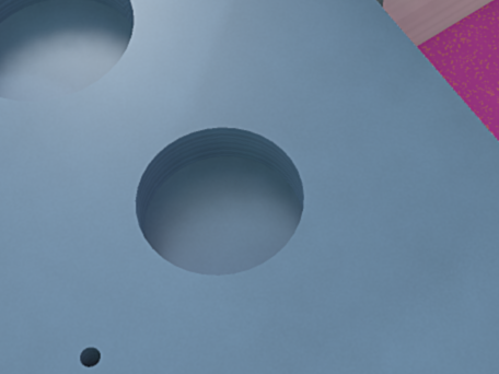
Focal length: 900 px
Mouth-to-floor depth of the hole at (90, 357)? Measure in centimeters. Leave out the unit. 1.0
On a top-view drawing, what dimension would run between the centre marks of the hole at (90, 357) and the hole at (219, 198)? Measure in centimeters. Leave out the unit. 5.1
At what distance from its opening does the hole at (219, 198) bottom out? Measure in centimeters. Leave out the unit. 1.4
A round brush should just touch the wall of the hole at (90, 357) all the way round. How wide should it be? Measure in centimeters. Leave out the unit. 0.5
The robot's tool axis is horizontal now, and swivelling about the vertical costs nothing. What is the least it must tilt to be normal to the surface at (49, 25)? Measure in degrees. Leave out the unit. 90
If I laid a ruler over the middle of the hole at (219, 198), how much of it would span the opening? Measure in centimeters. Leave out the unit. 4.3
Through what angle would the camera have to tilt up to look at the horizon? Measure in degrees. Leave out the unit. 60
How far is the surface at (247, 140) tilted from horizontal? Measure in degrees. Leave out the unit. 90
